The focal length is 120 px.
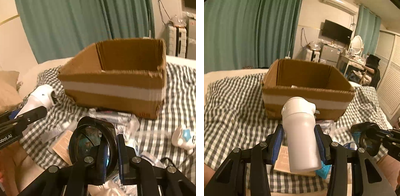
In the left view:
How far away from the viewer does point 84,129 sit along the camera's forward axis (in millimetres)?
123

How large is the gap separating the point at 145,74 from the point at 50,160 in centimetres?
31.7

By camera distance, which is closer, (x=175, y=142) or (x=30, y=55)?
(x=175, y=142)

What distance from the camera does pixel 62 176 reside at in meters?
0.06

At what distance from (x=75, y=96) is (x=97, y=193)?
0.846 feet

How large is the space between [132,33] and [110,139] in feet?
7.45

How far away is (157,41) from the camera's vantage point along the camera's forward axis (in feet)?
1.02

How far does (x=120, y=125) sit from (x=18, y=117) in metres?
0.20

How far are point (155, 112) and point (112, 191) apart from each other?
0.19m

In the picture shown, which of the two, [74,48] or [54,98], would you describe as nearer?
[54,98]

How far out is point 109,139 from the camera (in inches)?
4.01

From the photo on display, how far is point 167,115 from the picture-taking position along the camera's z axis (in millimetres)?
269

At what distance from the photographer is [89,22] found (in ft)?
5.26

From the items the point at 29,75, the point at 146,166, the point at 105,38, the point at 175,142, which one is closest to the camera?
the point at 146,166

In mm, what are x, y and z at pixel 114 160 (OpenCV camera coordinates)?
(15, 59, 96)

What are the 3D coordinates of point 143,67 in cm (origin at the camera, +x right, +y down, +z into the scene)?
(17.0, -11.9, 40.5)

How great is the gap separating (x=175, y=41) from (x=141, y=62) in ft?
4.56

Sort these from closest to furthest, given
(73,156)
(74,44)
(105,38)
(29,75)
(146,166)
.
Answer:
1. (146,166)
2. (73,156)
3. (29,75)
4. (74,44)
5. (105,38)

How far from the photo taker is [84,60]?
1.324 ft

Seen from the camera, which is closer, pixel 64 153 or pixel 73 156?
pixel 73 156

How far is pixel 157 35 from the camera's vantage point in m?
1.62

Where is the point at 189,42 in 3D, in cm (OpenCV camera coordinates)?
(122.3, -82.1, 110.0)

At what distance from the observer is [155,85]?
193 millimetres
